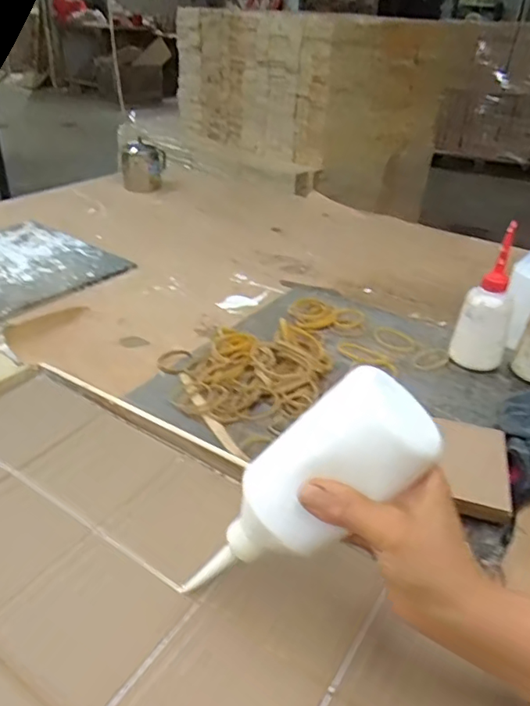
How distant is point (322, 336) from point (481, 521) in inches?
13.19

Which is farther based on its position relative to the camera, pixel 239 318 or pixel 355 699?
pixel 239 318

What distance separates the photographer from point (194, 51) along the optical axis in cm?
196.5

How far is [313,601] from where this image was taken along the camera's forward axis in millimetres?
390

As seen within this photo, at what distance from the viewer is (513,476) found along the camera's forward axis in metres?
0.488

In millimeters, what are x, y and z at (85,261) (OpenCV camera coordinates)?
(-299, -153, 898)

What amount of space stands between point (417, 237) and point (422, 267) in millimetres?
143

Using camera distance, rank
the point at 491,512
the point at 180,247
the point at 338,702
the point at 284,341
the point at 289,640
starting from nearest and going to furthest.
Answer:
1. the point at 338,702
2. the point at 289,640
3. the point at 491,512
4. the point at 284,341
5. the point at 180,247

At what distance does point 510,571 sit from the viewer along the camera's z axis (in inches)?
17.11

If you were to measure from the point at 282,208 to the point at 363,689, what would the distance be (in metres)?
0.998

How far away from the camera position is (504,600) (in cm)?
29.9

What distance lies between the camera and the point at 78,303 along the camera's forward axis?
77.7 cm

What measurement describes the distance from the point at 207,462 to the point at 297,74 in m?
1.554

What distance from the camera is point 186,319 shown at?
772 mm

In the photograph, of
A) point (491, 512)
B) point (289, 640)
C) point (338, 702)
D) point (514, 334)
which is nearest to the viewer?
point (338, 702)

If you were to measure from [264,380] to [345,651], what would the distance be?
0.935 ft

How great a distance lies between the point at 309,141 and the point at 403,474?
1.709 m

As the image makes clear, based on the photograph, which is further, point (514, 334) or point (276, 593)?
point (514, 334)

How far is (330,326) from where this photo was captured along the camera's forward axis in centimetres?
74.0

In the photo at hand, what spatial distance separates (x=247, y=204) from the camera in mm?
1216

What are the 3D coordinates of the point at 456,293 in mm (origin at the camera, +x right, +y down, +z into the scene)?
(312, -97, 875)

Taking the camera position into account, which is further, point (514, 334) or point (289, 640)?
point (514, 334)

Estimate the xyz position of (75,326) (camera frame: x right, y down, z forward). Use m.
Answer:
(-0.254, -0.036, 0.721)
